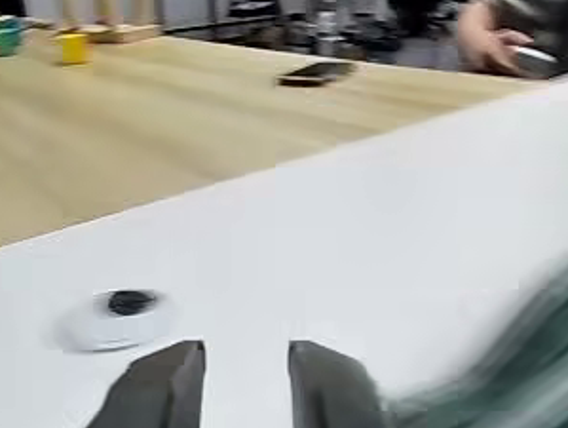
- Which one's further back, the point at (0, 63) or the point at (213, 168)?
= point at (0, 63)
- camera to the point at (321, 358) distance pls
In centimeters, please. Just the number.
= 8.2
- The point at (164, 314) vs the point at (249, 149): is the first one nearer the camera? Reply YES or NO.
= YES
- What's the depth to the point at (382, 425), in centimeters? Just the number.
= 6.7
- Work out how far the point at (54, 212) is from the camera's viewpoint. In centimeters, please. Just the number.
= 41.2
- Not the pixel distance, the real one: how far is the point at (249, 149) from the point at (164, 314), in centimeters? Just the number.
= 28.3
